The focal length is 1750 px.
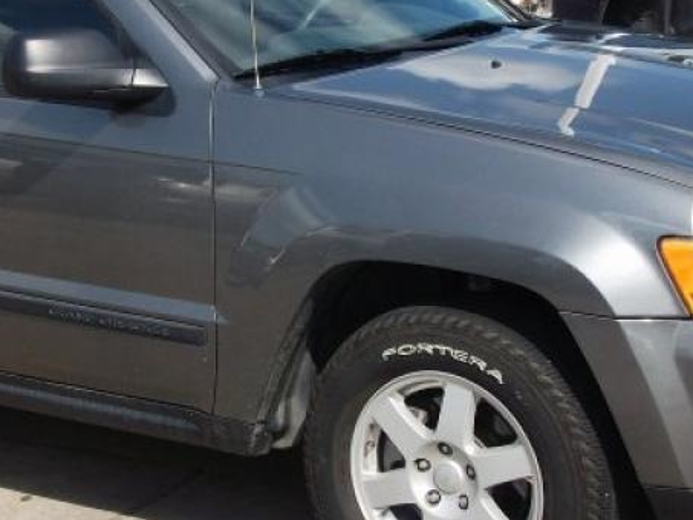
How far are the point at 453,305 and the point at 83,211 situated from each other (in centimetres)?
101

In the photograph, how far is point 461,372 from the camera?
3930 mm

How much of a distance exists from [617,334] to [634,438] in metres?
0.23

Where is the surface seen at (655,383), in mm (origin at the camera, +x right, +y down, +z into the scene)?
(646, 257, 3718)

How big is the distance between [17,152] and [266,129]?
75 cm

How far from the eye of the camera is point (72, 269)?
14.7 feet

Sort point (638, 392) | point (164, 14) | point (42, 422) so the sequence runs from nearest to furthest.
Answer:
point (638, 392) → point (164, 14) → point (42, 422)

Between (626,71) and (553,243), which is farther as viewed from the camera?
(626,71)

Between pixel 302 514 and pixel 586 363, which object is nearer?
pixel 586 363

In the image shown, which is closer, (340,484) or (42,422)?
(340,484)

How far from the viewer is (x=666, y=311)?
12.2 feet

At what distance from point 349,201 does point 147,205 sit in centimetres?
58

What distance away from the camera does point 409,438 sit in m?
4.07

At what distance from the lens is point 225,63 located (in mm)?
4354

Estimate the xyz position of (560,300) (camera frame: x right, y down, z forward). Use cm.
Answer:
(46, 9, 377)

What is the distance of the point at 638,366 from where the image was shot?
372 cm

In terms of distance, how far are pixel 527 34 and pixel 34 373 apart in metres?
1.74

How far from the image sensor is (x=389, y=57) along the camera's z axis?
4647 mm

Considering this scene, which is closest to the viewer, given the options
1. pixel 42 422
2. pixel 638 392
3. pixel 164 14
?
pixel 638 392

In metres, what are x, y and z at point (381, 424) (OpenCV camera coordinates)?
(0.08, 0.38, 4.10)

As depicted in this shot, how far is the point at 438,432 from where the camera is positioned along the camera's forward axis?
4027 mm

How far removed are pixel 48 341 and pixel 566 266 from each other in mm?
1502

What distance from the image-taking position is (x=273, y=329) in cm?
419
